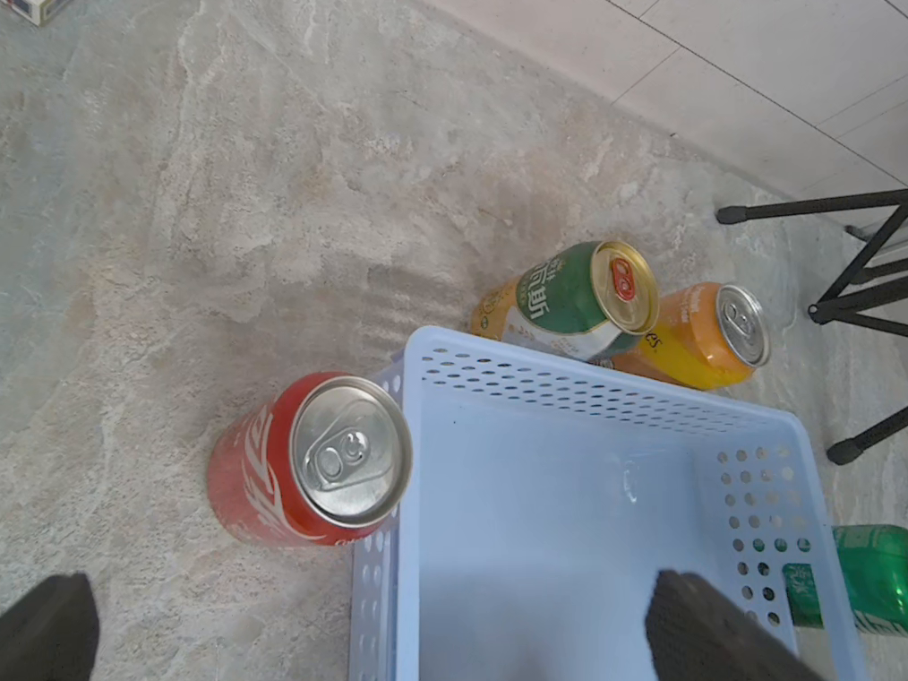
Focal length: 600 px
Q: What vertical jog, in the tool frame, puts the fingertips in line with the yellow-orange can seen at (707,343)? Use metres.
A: It's 0.129 meters down.
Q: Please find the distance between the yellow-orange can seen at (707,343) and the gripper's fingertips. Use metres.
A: The gap is 0.348 meters.
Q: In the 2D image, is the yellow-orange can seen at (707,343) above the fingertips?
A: Yes.
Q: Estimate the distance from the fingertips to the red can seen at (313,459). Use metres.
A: Around 0.133 meters, I'd say.
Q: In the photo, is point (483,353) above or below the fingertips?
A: Point (483,353) appears above the fingertips in the photo.
